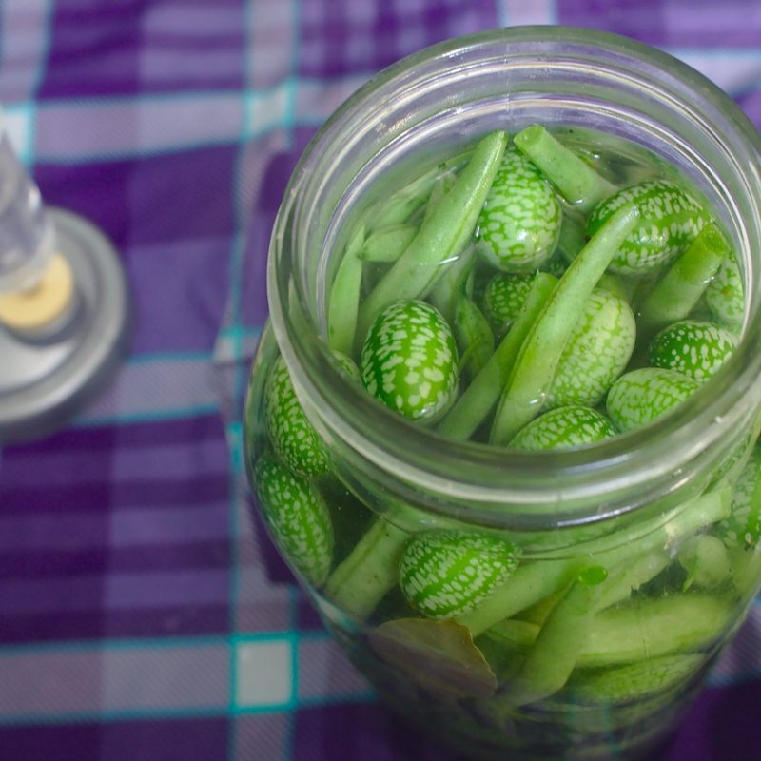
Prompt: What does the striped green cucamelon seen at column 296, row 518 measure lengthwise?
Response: 1.1 inches

